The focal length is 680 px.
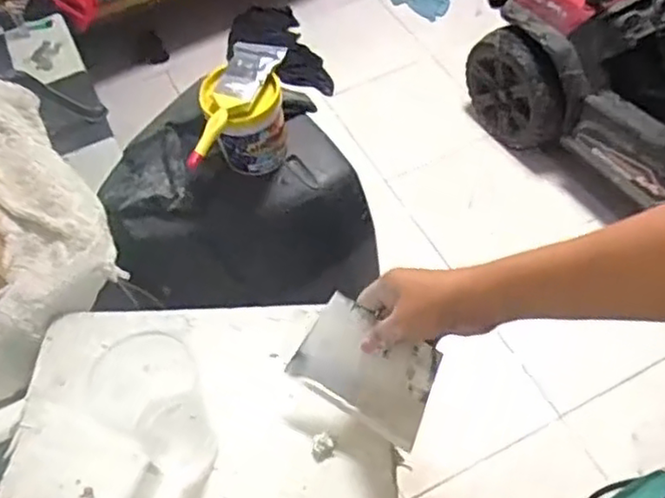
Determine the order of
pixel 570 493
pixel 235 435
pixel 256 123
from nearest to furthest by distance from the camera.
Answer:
pixel 235 435 → pixel 256 123 → pixel 570 493

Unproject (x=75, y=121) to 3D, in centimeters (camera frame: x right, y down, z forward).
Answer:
(-60.0, -29.8, 158.2)

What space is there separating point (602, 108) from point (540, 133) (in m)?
0.313

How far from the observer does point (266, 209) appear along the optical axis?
105.3cm

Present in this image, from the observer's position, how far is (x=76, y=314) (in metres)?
0.776

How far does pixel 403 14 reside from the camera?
8.215ft

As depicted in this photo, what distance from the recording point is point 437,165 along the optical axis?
2002 mm

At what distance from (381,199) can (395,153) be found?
0.721 ft

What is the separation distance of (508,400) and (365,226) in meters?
0.686

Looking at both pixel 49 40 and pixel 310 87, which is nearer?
pixel 49 40

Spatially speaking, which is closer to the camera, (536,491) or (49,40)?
(536,491)

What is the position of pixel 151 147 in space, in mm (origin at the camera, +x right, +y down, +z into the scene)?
(-292, -165, 1095)

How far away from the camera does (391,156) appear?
2.058 metres

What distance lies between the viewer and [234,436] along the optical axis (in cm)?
67.2

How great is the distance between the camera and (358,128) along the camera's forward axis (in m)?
2.149

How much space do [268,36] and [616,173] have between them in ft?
4.265

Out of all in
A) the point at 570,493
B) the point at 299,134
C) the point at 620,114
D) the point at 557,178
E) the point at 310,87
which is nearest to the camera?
the point at 299,134

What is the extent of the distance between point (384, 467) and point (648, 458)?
3.630 ft

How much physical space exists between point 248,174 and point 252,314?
340 millimetres

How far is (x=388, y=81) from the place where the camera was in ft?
7.574

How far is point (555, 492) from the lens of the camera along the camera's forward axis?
1.479 m

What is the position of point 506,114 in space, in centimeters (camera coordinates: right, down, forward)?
(51.4, -39.8, 200.4)

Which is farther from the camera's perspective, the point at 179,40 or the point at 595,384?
the point at 179,40
